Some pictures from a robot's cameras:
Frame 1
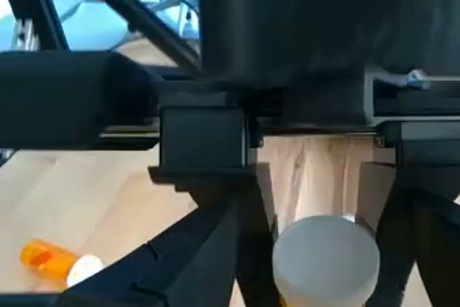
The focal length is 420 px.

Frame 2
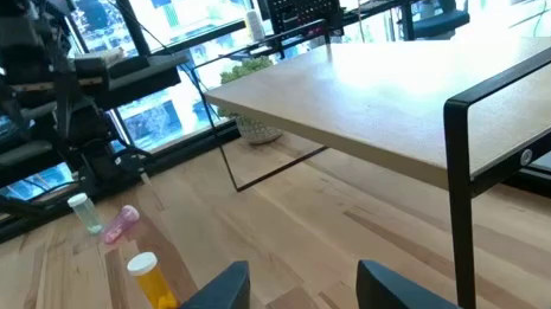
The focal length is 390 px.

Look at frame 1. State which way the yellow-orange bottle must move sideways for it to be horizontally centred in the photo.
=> Left
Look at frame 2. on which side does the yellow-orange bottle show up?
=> Left
